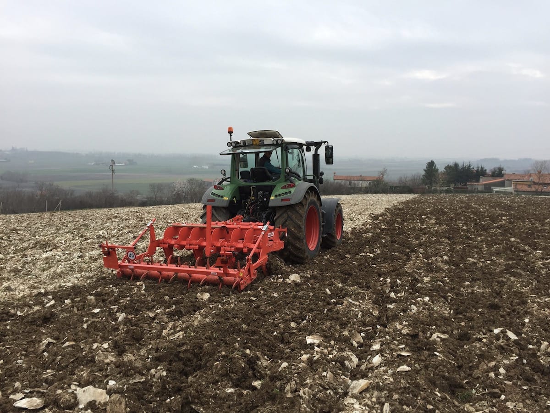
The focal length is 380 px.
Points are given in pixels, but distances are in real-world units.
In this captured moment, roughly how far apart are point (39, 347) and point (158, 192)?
47677mm

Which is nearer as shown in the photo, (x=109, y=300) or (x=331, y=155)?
(x=109, y=300)

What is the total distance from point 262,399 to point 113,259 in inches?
146

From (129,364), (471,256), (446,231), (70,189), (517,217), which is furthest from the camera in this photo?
(70,189)

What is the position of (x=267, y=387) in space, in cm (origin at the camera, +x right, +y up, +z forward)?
(-6, -154, 325)

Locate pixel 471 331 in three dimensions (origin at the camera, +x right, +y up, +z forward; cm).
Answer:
(223, -142, 436)

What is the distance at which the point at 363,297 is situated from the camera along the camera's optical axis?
5.38 m

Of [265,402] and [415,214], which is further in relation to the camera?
[415,214]

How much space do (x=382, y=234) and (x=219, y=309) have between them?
7067 mm

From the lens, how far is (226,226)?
239 inches

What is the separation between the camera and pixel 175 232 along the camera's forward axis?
6520mm

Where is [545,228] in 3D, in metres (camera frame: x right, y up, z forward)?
(8.03, -0.65, 11.37)

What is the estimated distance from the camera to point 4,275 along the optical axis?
6680 millimetres

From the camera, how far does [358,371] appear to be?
3.57m

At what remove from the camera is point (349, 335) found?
4215mm

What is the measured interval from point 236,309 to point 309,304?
1.00 meters

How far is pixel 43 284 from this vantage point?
6043 millimetres

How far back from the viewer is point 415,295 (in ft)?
17.7

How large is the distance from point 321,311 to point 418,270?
104 inches

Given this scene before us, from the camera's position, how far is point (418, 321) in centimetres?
448

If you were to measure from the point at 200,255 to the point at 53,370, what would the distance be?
286 cm

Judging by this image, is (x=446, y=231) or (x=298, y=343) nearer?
(x=298, y=343)

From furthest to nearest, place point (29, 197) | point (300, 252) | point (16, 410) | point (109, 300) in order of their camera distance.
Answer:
point (29, 197)
point (300, 252)
point (109, 300)
point (16, 410)
